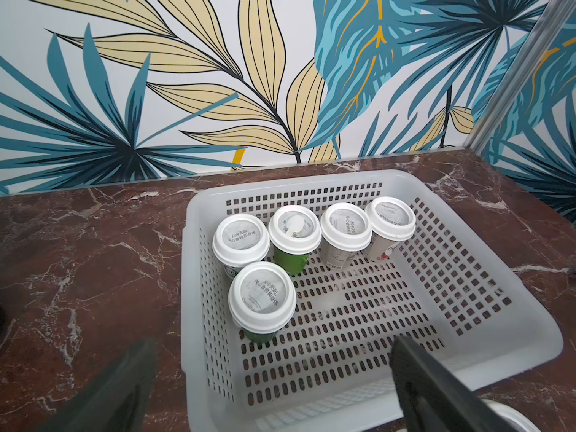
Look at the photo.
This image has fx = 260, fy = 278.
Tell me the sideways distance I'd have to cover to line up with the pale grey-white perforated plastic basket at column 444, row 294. 233 millimeters right
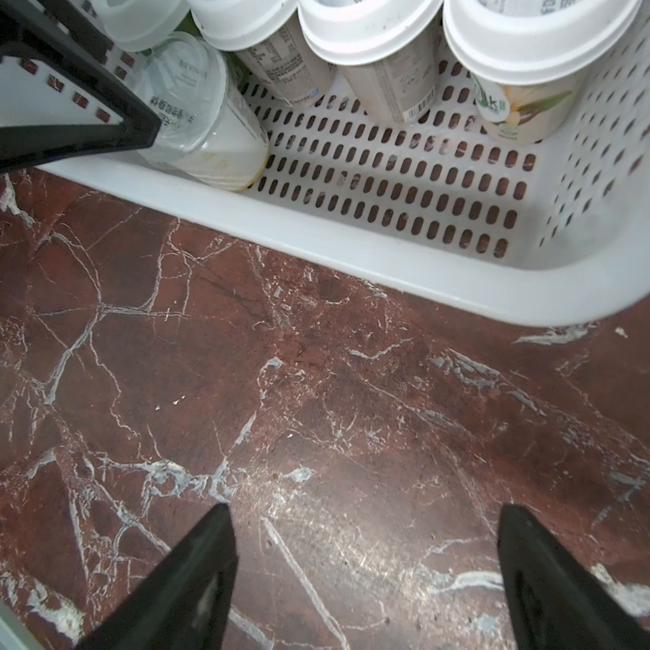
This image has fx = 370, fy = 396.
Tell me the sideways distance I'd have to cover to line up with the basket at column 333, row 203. 21 millimeters left
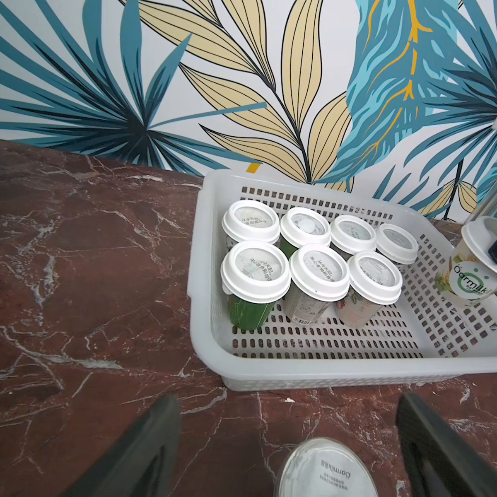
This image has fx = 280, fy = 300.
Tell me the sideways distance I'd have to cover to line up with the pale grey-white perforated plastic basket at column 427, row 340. 194 millimeters right
